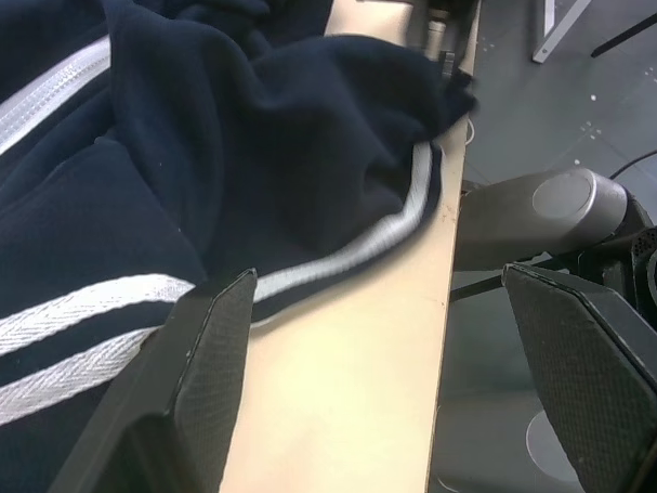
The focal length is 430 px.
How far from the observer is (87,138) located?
0.151 meters

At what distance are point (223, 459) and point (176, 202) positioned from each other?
0.097 m

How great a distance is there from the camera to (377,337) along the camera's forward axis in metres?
0.191

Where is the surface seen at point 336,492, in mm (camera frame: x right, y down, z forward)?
(3, 95, 163)

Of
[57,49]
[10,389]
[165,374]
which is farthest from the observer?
[57,49]

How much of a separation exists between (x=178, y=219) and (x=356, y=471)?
11.9 centimetres

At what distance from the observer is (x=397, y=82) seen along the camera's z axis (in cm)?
20.3

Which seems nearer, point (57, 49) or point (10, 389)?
point (10, 389)

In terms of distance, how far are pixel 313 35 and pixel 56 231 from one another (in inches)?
7.27

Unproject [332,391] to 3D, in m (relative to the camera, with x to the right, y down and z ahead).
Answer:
(0.002, 0.061, 0.179)

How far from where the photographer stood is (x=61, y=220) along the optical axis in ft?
0.365

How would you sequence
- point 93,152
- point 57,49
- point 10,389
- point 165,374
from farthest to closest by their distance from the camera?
point 57,49, point 93,152, point 10,389, point 165,374

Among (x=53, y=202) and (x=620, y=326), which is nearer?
(x=620, y=326)

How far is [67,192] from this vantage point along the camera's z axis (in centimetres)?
11.7

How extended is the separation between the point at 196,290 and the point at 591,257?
417 millimetres

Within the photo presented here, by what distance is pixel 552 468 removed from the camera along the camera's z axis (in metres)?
0.322

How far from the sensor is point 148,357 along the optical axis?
6.4 cm

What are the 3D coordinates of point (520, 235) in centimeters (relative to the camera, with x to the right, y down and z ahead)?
(19.9, -1.1, 43.9)

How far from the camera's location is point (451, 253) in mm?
215

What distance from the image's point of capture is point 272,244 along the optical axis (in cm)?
17.8

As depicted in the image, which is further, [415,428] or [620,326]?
[415,428]

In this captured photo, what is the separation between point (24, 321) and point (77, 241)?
0.90 inches
